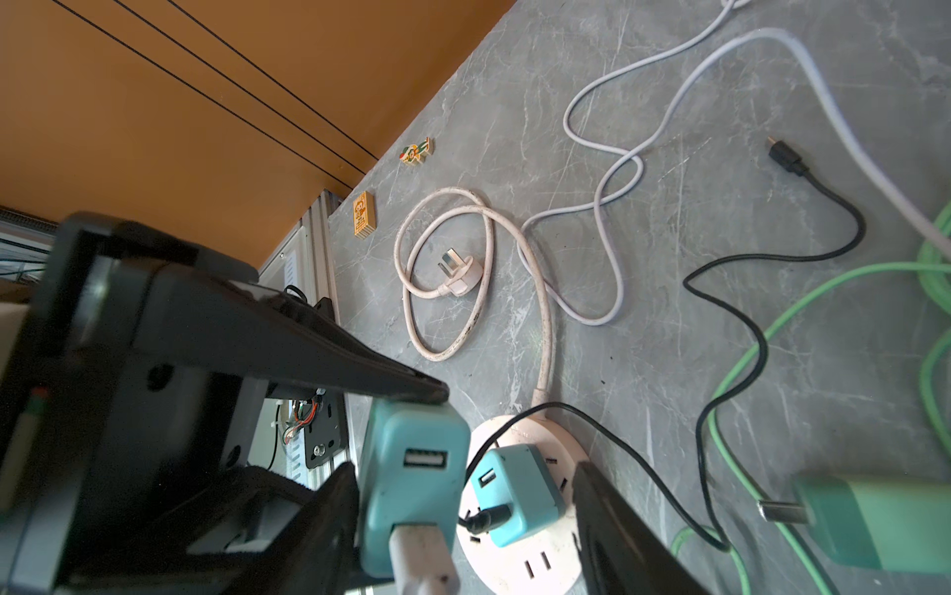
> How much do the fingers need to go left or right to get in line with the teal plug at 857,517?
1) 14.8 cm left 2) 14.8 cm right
2) 14.8 cm right
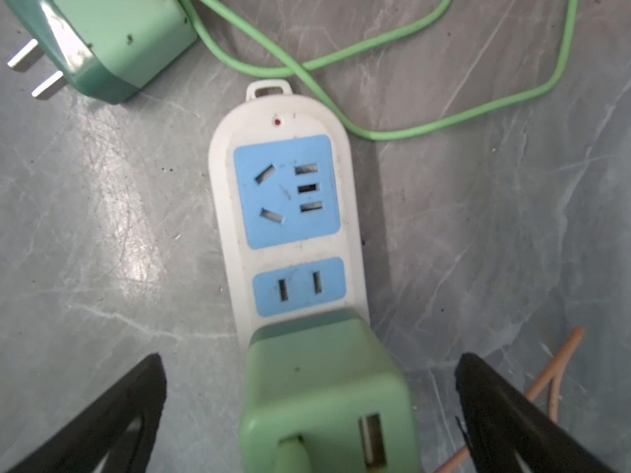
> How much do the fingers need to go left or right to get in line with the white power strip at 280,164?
1.2 cm left.
